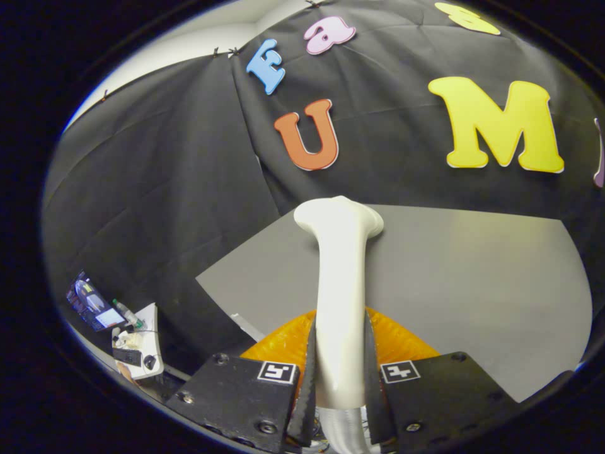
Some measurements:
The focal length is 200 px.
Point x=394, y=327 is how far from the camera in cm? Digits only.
10.0
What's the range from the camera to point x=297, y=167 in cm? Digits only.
80.0
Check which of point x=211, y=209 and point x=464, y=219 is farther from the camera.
point x=211, y=209
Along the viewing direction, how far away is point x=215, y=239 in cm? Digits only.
86.7
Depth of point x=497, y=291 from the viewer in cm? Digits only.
11.7
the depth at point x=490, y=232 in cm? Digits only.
18.9
